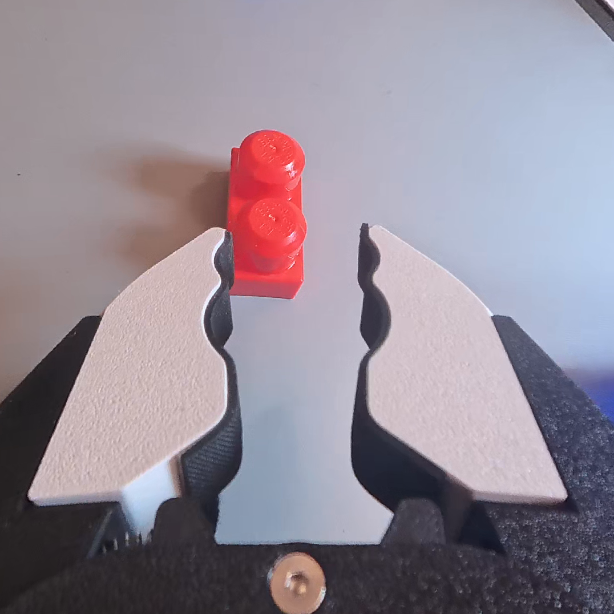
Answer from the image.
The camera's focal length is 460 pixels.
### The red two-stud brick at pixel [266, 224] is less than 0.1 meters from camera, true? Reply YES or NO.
NO

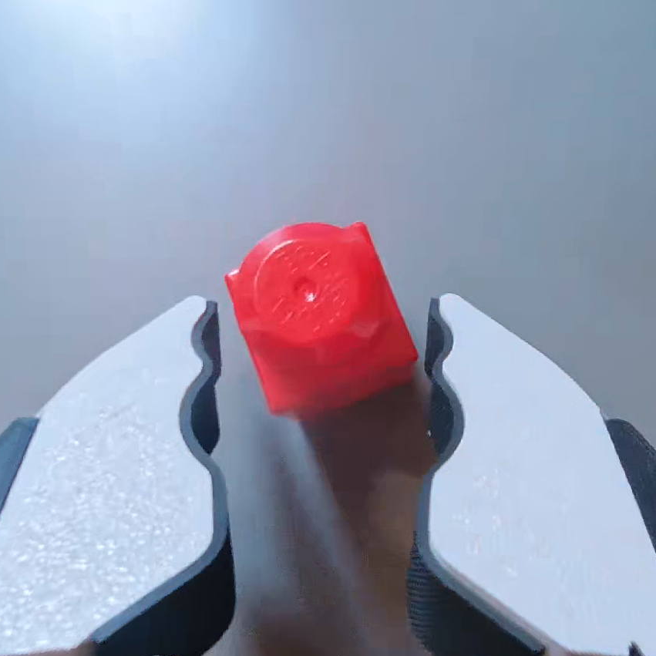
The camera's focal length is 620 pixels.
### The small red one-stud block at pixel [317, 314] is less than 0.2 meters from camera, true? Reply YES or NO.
YES

